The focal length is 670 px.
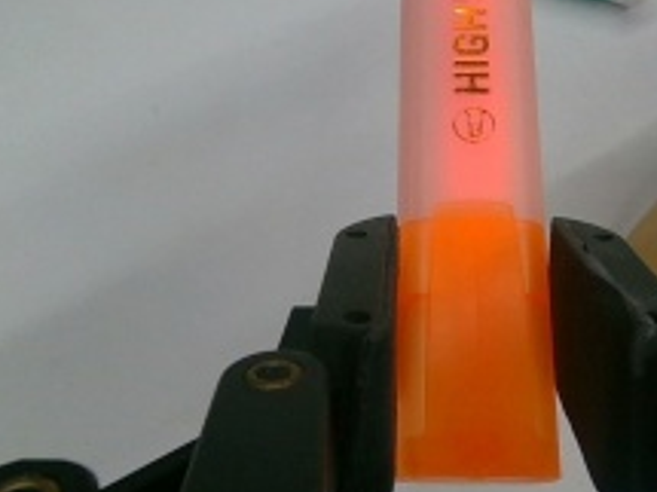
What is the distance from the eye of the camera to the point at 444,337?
3.50 inches

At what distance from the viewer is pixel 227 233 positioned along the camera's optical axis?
22.5cm

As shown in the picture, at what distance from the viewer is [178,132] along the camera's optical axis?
0.23 m

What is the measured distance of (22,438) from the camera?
0.20 metres

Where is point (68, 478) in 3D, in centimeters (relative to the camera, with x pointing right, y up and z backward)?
(-2.4, -2.2, -6.5)

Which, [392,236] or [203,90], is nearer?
[392,236]

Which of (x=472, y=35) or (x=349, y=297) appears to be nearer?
(x=349, y=297)

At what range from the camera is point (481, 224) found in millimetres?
92

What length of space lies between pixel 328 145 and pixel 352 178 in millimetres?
15

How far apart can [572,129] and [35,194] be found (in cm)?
19.1

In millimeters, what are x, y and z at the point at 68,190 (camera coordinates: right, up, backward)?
(-81, 17, -224)

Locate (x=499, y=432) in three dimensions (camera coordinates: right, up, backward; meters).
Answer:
(0.022, -0.024, -0.084)

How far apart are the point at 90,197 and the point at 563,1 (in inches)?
7.81

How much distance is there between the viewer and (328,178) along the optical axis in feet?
0.77

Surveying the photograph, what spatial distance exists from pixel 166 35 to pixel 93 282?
0.09m

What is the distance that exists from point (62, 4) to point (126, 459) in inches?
6.02

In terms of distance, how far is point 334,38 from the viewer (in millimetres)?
251

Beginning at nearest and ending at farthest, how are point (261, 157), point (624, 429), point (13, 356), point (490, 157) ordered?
point (624, 429)
point (490, 157)
point (13, 356)
point (261, 157)

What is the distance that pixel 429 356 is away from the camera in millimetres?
89

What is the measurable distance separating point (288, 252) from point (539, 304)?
14.3cm

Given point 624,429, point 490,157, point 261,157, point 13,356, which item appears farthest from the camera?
point 261,157

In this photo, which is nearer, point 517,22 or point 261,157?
point 517,22

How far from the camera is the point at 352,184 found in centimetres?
23.5
